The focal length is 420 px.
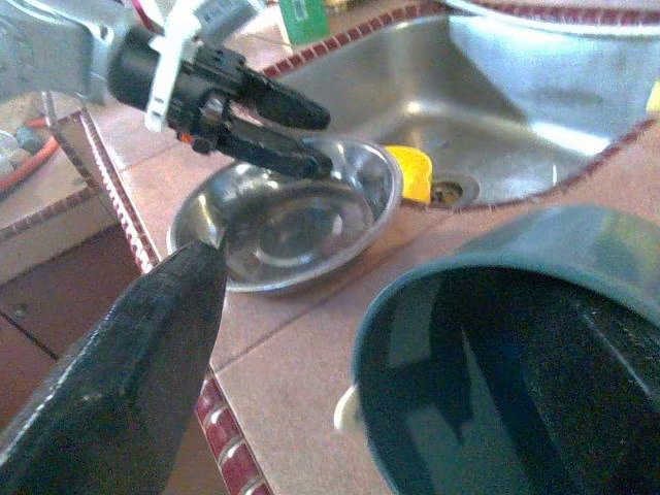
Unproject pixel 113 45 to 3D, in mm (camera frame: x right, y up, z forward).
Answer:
(-122, 111, 237)

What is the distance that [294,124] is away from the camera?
12.05 inches

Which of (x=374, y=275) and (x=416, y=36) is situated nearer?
(x=374, y=275)

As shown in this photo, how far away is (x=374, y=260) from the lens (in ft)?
0.78

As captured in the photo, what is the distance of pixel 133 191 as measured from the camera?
38.5 cm

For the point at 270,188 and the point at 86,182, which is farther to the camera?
the point at 86,182

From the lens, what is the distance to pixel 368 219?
0.26 m

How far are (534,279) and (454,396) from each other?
51mm

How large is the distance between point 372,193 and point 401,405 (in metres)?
0.17

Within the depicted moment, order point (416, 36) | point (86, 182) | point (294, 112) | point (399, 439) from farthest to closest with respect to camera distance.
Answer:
point (86, 182)
point (416, 36)
point (294, 112)
point (399, 439)

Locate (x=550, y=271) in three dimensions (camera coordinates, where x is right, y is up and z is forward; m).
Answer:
(0.038, -0.005, 0.071)

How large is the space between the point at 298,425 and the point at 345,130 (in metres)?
0.51

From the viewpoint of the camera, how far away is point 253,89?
282mm

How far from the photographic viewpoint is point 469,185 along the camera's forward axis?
518mm

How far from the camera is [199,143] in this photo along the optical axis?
0.25m

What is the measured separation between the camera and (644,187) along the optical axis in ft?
0.74

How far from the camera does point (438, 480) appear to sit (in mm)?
108

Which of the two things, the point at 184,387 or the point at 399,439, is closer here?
the point at 184,387

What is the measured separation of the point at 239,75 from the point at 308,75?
32.8 centimetres

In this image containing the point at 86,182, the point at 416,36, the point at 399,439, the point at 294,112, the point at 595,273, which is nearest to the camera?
the point at 595,273

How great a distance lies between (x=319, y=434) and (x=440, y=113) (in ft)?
1.82

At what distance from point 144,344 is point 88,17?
0.25m

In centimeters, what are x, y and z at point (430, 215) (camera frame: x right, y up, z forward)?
(6.2, 1.6, 25.3)
